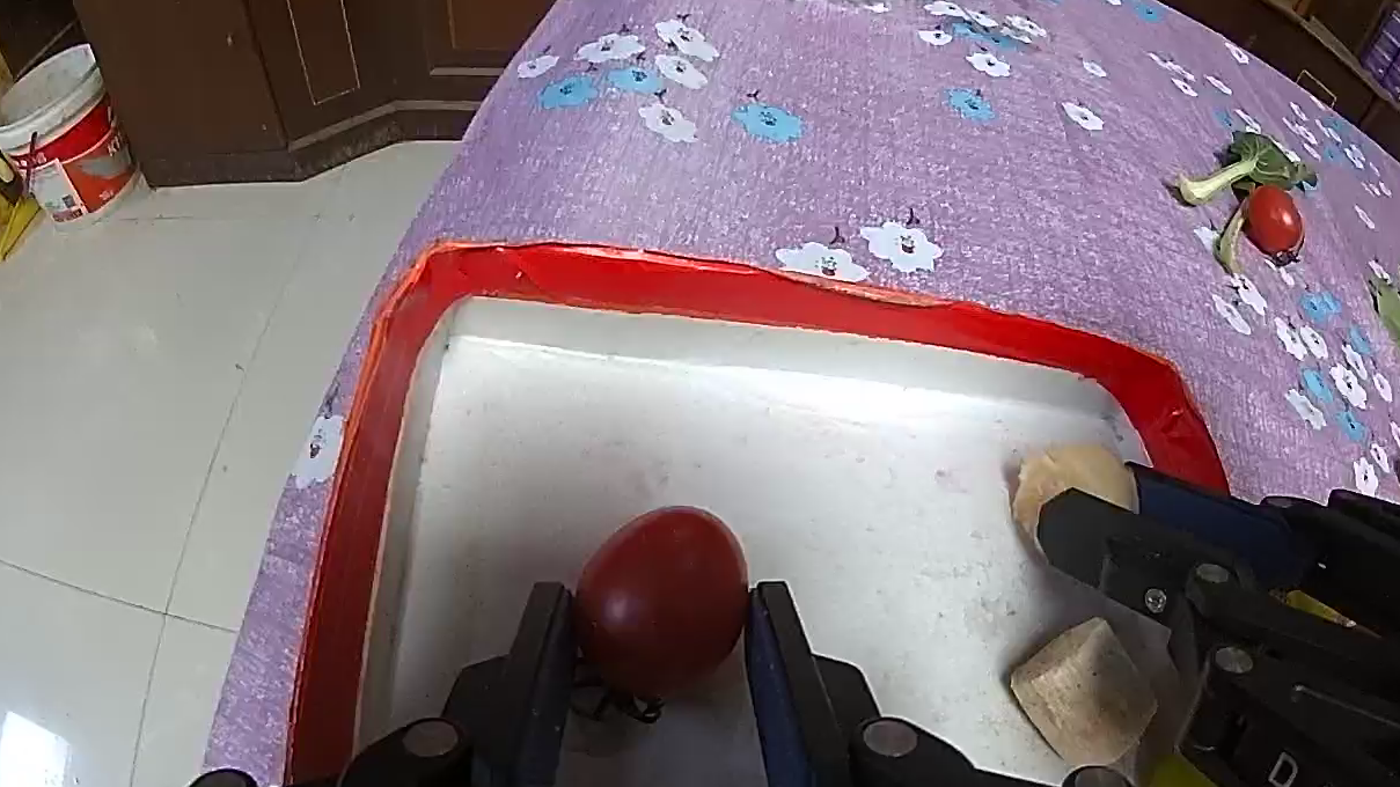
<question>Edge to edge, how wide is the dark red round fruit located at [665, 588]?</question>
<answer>2.8 centimetres.</answer>
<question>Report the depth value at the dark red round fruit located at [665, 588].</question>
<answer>10.9 centimetres.</answer>
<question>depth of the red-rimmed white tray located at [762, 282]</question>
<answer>15.0 centimetres.</answer>
